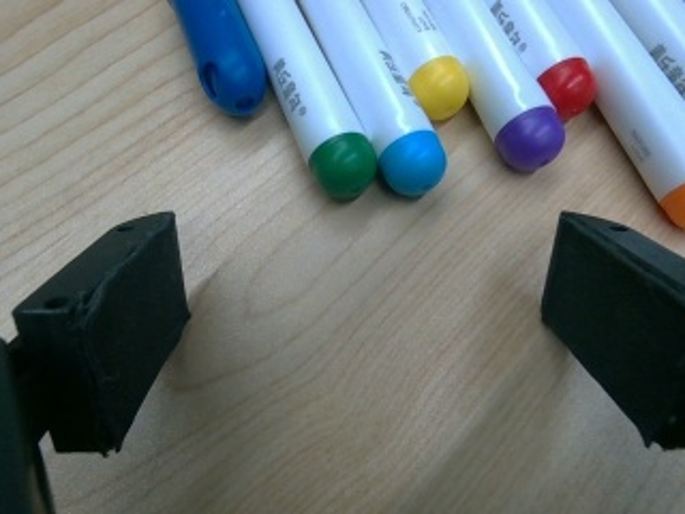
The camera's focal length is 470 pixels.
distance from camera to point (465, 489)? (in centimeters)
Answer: Somewhere near 9 cm.
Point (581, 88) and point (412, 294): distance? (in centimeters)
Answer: approx 7 cm
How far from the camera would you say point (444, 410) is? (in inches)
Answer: Depth: 4 in.
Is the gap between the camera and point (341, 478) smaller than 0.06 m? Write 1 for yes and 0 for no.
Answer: 0
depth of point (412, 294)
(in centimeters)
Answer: The depth is 10 cm.
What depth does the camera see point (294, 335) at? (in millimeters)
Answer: About 99 mm from the camera.
